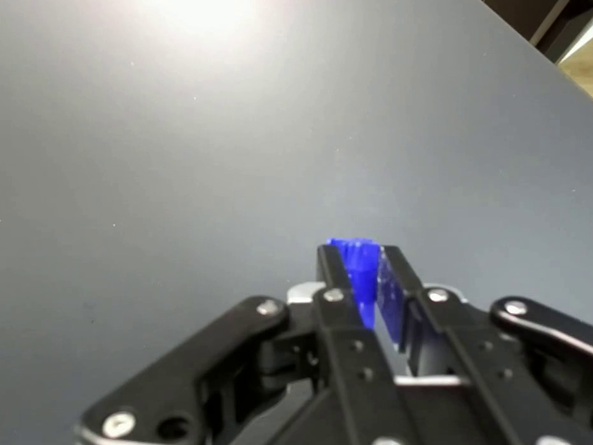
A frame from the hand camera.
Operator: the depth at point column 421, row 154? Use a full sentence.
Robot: The image puts point column 421, row 154 at a depth of 0.378 m.
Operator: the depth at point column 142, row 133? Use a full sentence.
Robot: The image puts point column 142, row 133 at a depth of 0.407 m.
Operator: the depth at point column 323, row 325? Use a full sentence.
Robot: The image puts point column 323, row 325 at a depth of 0.110 m.
